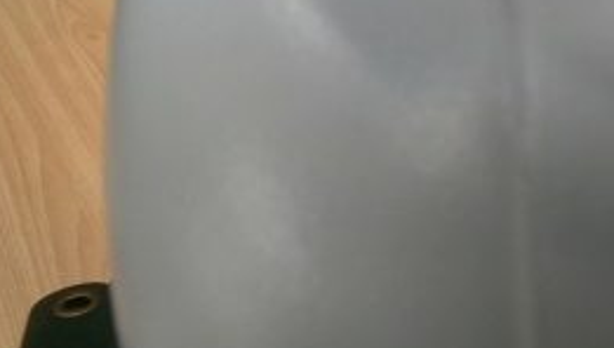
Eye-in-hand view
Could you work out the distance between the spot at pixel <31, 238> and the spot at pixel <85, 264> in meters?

about 0.034 metres

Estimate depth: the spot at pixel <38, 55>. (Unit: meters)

about 0.337 metres

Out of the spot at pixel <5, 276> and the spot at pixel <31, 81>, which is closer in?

the spot at pixel <5, 276>

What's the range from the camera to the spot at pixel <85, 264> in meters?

about 0.246 metres

